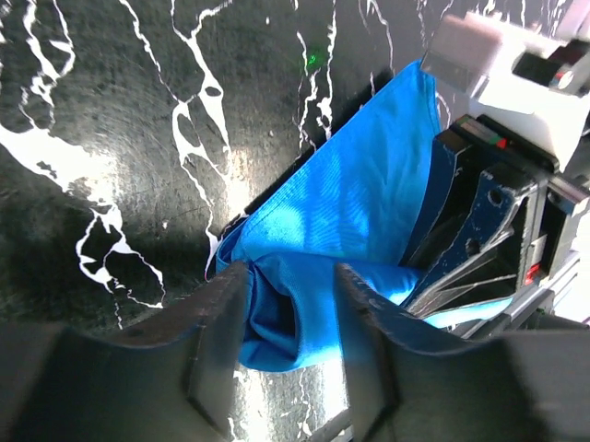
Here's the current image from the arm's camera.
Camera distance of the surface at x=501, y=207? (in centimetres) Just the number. 16.1
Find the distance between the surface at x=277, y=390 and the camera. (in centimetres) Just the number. 19.7
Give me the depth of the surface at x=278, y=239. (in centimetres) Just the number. 17.8
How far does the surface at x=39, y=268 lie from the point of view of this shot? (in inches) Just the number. 4.6
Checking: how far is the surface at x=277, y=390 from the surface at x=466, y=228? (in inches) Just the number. 5.3
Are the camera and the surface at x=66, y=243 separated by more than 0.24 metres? no
